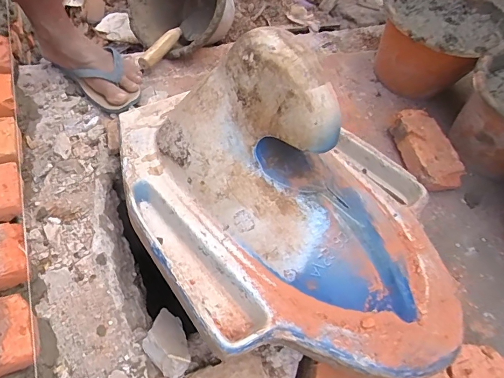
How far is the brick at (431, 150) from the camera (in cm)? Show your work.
Edges: (402, 110), (449, 190)
Real span ≈ 17.5 cm
Span in pixels = √((449 − 402)² + (190 − 110)²) = 93 px
Focal length ≈ 380 px
Distance = focal length × real span / span in pixels = 380 × 17.5 / 93 = 71.5 cm
